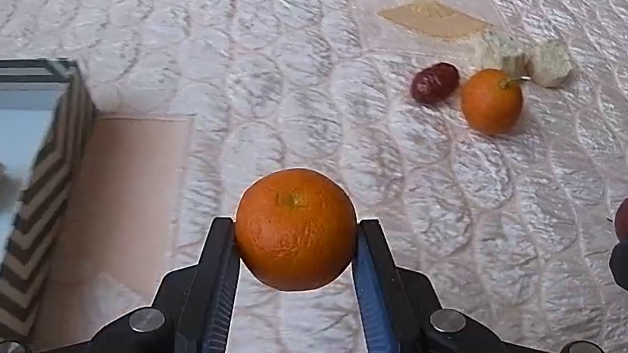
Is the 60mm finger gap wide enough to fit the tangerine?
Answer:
yes
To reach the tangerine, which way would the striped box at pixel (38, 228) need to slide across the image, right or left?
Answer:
right
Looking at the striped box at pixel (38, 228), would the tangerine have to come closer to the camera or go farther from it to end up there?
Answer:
farther
